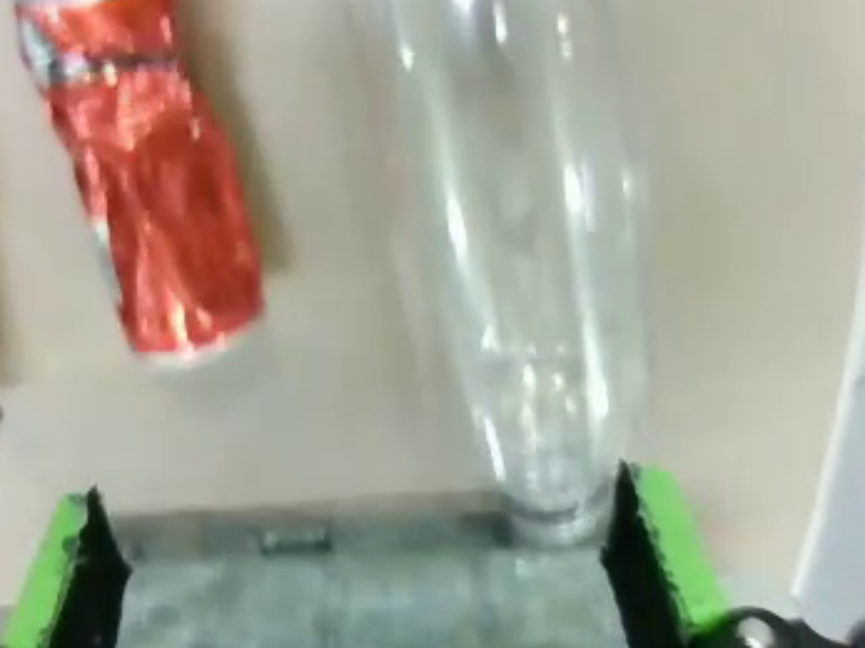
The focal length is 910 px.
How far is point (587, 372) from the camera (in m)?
0.33
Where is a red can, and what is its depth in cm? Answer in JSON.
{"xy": [140, 133], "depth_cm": 26.2}
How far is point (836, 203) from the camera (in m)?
0.30
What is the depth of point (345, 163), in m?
0.31
